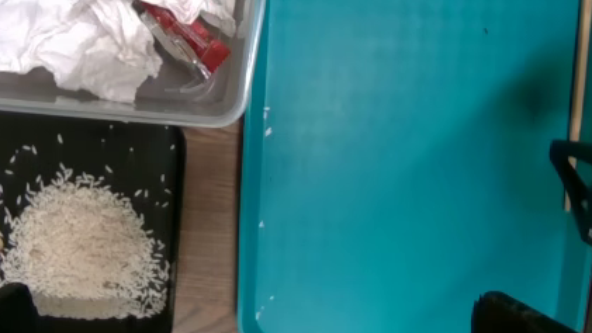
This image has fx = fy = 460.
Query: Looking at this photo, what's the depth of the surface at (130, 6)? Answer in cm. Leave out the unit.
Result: 30.6
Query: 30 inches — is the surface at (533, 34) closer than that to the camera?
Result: yep
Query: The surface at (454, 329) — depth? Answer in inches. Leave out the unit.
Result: 16.8
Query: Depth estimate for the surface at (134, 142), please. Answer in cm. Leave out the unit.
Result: 35.6
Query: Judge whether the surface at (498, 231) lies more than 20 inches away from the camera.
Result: nope
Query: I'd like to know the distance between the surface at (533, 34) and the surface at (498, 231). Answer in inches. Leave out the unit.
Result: 6.7
